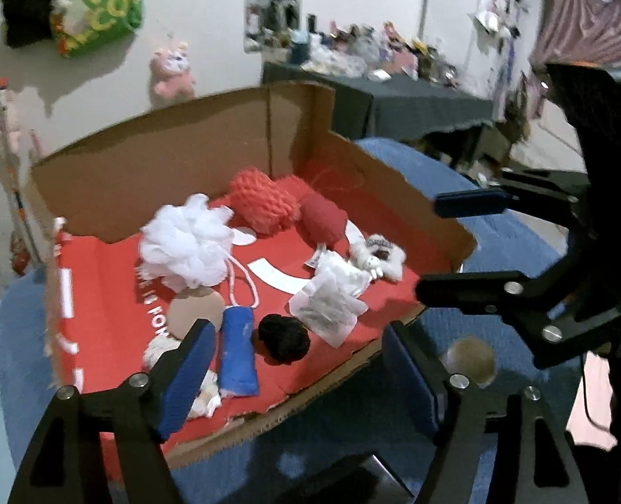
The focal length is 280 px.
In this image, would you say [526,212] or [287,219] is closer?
[526,212]

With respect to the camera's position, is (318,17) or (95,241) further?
(318,17)

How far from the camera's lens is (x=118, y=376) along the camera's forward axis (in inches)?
6.41

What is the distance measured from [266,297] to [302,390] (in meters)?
0.094

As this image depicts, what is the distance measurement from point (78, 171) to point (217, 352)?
8.80 inches

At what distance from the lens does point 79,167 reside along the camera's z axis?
0.193 m

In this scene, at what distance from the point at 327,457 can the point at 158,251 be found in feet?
0.674

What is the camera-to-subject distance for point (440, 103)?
927 mm

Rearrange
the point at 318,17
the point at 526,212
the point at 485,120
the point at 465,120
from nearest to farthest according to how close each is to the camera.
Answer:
the point at 526,212 → the point at 318,17 → the point at 465,120 → the point at 485,120

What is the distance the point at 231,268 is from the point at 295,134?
0.203 metres

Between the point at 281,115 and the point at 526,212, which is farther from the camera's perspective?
the point at 281,115

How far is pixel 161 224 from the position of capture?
20.6 cm

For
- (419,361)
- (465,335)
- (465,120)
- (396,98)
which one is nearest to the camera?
(419,361)

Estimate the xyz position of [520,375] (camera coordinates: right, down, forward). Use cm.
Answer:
(21.7, 12.5, 20.2)

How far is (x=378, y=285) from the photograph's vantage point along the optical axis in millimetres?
268

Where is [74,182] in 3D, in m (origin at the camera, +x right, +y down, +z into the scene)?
(-0.235, -0.070, 0.197)

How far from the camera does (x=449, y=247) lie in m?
0.256

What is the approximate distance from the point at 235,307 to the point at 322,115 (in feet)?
0.853

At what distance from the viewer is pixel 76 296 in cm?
18.3

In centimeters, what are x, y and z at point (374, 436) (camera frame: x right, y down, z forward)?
(5.0, 13.9, 17.1)

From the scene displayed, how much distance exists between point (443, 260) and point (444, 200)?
11.7 cm

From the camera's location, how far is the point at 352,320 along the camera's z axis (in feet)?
0.738

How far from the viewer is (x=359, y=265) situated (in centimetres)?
27.0
